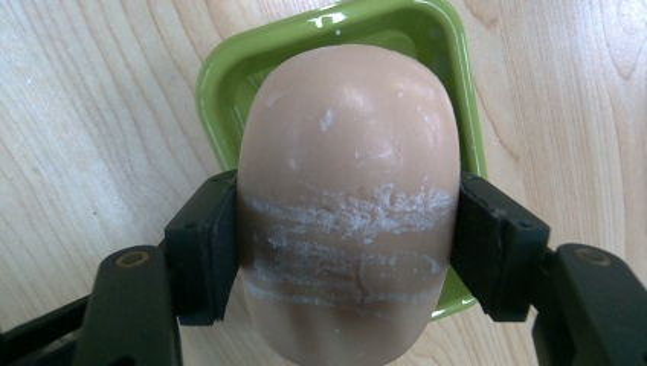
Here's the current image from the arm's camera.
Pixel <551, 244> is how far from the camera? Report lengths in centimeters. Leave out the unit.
18.4
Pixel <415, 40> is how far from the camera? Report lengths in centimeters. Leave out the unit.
12.5
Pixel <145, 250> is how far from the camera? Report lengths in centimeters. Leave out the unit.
6.8
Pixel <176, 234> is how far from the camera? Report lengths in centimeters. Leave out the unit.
6.6
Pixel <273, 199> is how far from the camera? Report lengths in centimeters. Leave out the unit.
7.5
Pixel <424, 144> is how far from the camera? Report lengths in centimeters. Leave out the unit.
7.3
